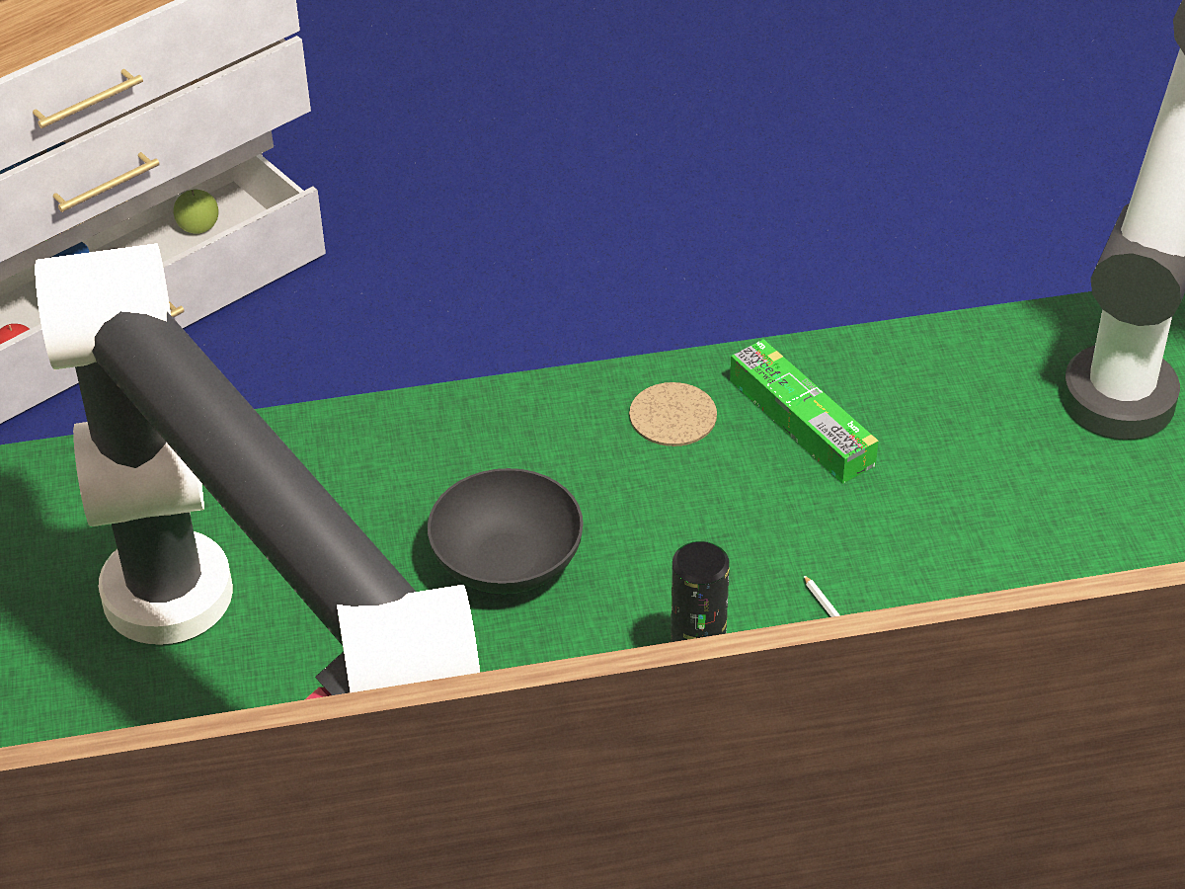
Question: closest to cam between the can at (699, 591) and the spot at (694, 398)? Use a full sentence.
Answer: In this photo, of the can at (699, 591) and the spot at (694, 398), the one closer to the camera is the can at (699, 591).

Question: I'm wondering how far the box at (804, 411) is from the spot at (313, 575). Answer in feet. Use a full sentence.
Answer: The segment joining the spot at (313, 575) and the box at (804, 411) has a length of 2 feet.

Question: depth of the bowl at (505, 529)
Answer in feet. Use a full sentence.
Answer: The z-distance from the camera to the bowl at (505, 529) is 8 feet.

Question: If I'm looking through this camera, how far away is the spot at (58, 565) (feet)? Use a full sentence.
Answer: The distance between the camera and the spot at (58, 565) comes out to 7 feet.

